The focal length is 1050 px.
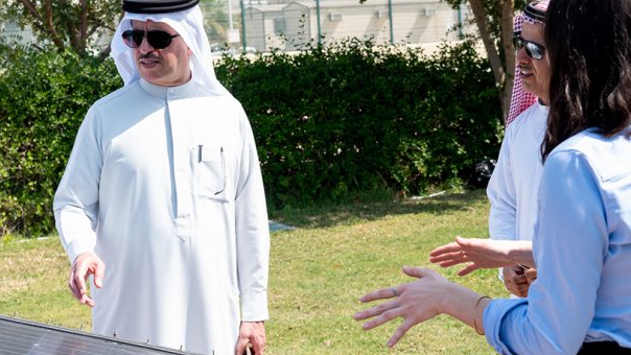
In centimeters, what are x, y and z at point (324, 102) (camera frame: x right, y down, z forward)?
(11, -95, 1339)

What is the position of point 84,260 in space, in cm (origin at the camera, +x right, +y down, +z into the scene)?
(-81, 29, 367)

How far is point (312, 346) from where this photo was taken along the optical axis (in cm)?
753

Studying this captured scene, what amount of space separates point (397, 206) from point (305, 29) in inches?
443

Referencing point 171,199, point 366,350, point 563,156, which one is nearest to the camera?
point 563,156

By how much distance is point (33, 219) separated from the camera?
39.3 feet

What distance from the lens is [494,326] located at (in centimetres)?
237

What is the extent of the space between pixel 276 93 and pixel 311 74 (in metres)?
0.54

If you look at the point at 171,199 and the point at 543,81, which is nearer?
the point at 543,81

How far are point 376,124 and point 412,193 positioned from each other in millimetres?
1142

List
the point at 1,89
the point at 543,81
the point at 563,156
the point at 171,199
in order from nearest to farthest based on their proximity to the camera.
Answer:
the point at 563,156 → the point at 543,81 → the point at 171,199 → the point at 1,89

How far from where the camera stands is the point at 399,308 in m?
2.53

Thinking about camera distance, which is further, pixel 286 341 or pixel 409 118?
pixel 409 118

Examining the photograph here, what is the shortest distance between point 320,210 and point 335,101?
148 cm

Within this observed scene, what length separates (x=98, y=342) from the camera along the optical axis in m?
2.71

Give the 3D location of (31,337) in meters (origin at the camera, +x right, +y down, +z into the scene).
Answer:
(-0.72, 0.41, 2.67)

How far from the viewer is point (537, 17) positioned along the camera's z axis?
146 inches

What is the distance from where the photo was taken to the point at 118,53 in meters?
4.47

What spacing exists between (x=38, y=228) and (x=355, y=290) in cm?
456

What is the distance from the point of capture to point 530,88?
390cm

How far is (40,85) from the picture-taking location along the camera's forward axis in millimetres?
11835

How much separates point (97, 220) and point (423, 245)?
6839mm

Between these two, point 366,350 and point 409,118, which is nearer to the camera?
point 366,350
